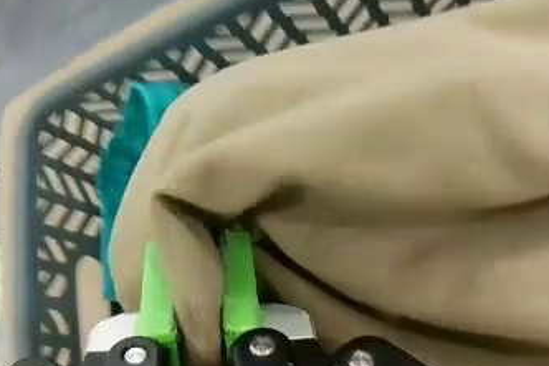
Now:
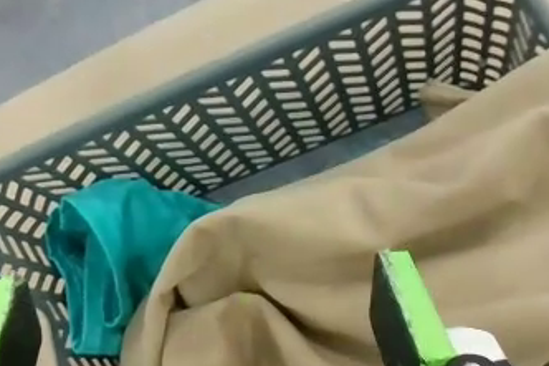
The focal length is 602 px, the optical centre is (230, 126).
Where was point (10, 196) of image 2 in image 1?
[71, 129]
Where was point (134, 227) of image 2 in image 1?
hidden
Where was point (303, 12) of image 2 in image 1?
out of view
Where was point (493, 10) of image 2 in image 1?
out of view
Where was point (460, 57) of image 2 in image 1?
out of view
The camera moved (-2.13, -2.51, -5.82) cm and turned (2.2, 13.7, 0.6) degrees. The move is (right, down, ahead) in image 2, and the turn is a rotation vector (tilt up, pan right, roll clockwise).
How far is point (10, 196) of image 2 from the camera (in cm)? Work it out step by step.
In image 1: (71, 129)
Lens distortion: too large to triangulate
Depth ~ 31.6 cm
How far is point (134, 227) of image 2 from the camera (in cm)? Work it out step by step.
In image 1: hidden, so can't triangulate
Depth ~ 30.6 cm
